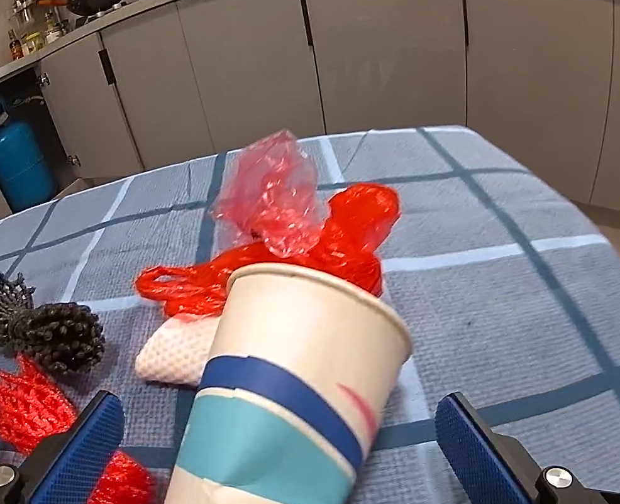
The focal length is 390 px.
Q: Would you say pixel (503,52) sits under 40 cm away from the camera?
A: Nope
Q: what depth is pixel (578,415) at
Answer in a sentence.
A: It's about 13.2 cm away.
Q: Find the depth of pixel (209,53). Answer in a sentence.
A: It's roughly 110.1 cm from the lens.
